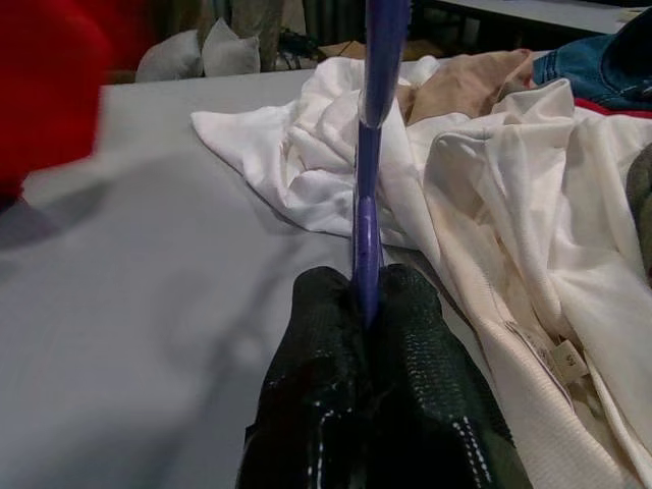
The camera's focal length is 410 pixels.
Between point (620, 232) and point (550, 68), the one that comes first in depth is point (620, 232).
From the camera's viewpoint, the farther of point (442, 281) and the small sewn-in tag @ (559, 359) is point (442, 281).
Point (550, 68) and the white garment @ (530, 233) are 28.9 centimetres apart.
The distance from the camera to the white garment @ (530, 233) is 18.4 centimetres.
Comparing how far point (641, 339) and point (300, 137) are from the camera, the nearer is point (641, 339).
